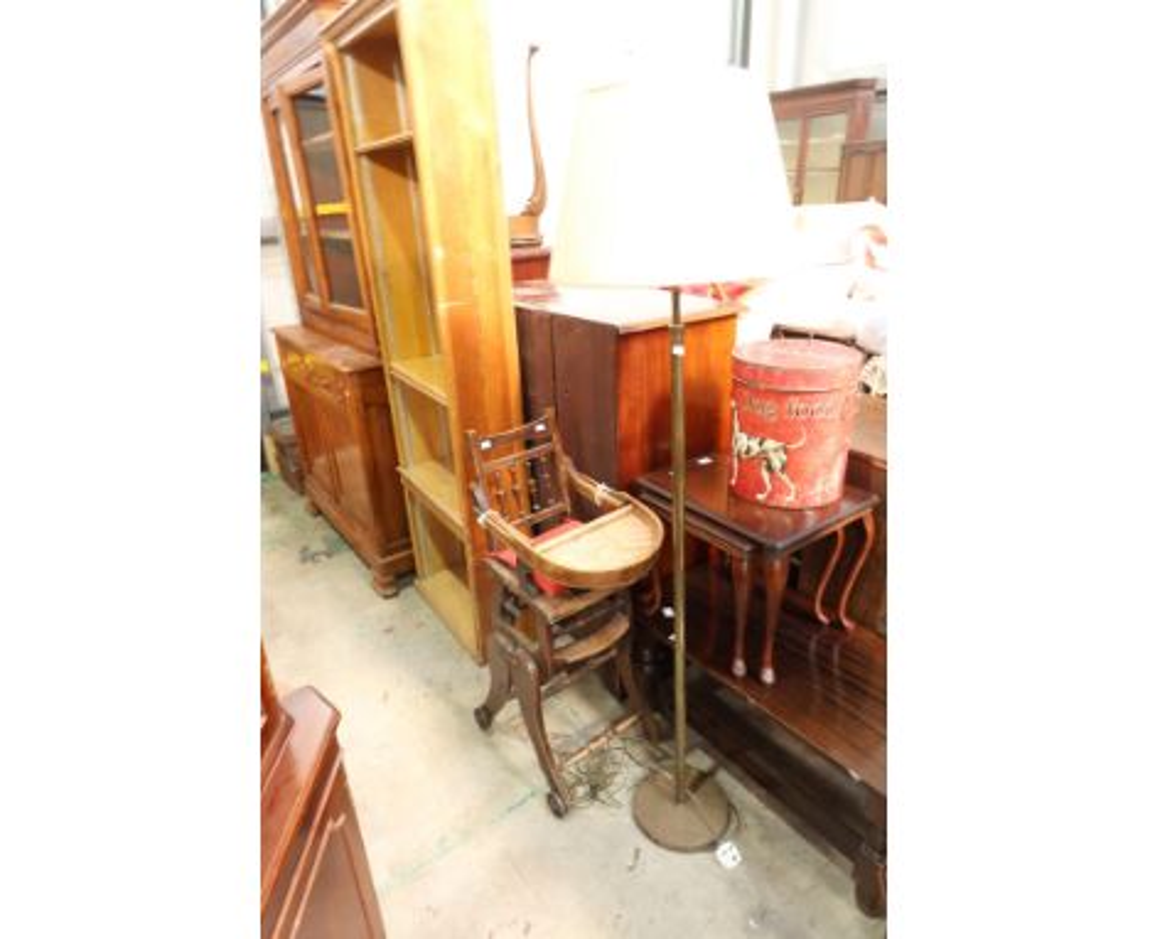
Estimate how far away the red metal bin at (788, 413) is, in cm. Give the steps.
Edge pixels: (795, 337), (795, 509)
Physical size ≈ 35.3 cm
Apparent size = 509 − 337 = 172 px
Focal length ≈ 630 px
Depth = focal length × physical size ÷ apparent size = 630 × 35.3 ÷ 172 = 129.3 cm
